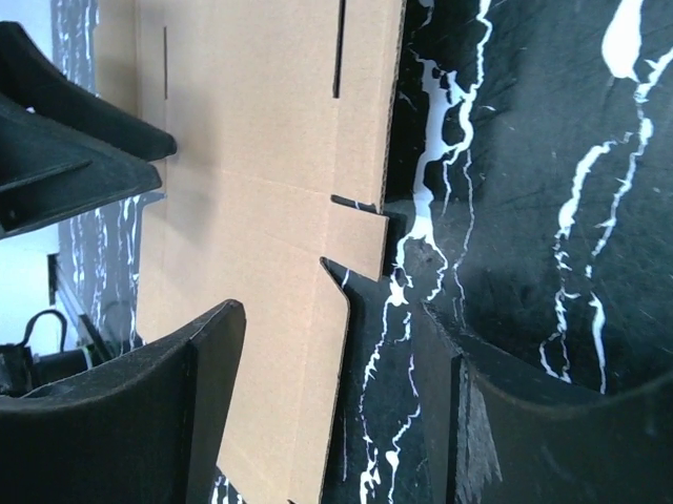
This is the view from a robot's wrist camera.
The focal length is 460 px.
Input: Would moving the gripper 20 centimetres in its pointing direction leave it still before the cardboard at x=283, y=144? True or false?
Output: false
Input: My fingers vs the cardboard: how far apart, left to right?
Output: 2.3 centimetres left
